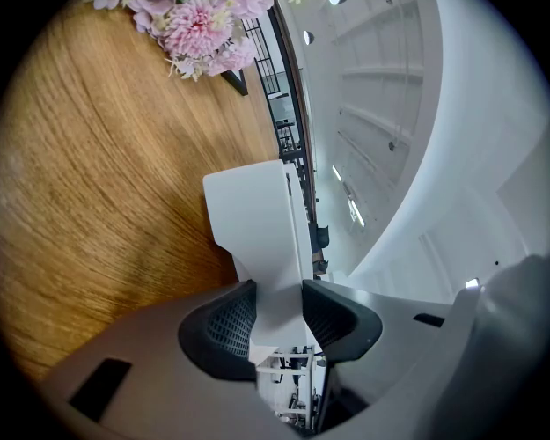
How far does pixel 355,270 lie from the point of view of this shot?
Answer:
About 141.3 in
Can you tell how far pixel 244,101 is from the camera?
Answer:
About 9.5 in
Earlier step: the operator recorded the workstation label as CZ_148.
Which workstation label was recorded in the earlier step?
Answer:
The recorded workstation label was CZ_148.
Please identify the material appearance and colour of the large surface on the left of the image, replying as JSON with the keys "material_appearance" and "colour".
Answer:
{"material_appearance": "wood grain", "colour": "brown"}
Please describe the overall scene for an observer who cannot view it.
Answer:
The wide-angle image, which appears turned on its side, shows a gripper with dark, textured fingertips on either side of a smooth white object. A brown wood-grained surface fills the left side, with pink flowers near the top. The right side shows a bright interior with a white ceiling and lights.
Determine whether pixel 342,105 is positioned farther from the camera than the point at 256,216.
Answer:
Yes
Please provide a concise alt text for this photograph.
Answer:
A fisheye view from a gripper shows a white object between its dark fingertips, beside a wooden surface with pink flowers.
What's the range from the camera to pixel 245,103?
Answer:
About 9.7 in
